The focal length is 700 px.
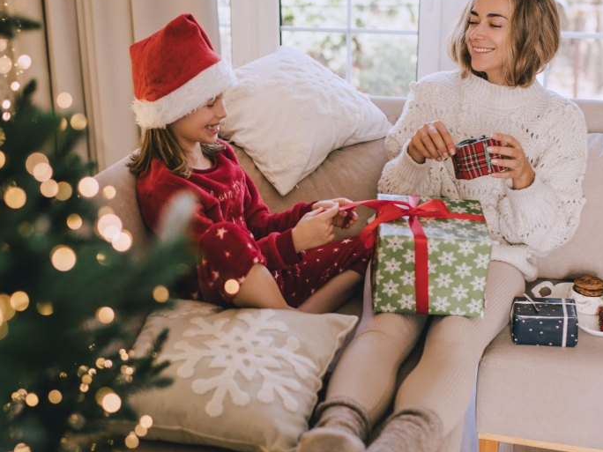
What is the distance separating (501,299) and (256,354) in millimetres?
741

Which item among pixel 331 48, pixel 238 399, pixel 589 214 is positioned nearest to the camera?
pixel 238 399

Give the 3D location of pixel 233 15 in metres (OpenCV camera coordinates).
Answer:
(-0.29, -0.88, 2.91)

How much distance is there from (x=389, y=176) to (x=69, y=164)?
132 cm

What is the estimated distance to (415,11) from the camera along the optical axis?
278cm

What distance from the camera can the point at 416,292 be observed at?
5.33 ft

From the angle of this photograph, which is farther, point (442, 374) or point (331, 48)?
point (331, 48)

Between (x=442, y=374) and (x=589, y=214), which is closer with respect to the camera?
(x=442, y=374)

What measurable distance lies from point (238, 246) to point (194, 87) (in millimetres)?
389

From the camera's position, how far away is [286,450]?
1.21m

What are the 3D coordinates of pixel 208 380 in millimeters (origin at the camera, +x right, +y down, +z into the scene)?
(-172, 286, 1292)

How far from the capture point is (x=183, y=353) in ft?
4.41

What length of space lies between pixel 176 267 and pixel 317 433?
488mm

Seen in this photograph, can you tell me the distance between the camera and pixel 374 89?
295 centimetres

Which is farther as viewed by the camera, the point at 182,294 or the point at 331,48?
the point at 331,48

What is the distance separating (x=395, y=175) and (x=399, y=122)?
0.20 metres

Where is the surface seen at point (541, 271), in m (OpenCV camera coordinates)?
(0.72, 0.14, 2.06)

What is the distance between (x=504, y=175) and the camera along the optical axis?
1.76 metres

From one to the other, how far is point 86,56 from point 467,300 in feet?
6.15

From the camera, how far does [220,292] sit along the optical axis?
5.17ft

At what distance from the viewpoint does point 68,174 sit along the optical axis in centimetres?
78

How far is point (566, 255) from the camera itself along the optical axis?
2.02 m

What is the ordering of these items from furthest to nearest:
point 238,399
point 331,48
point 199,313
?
1. point 331,48
2. point 199,313
3. point 238,399
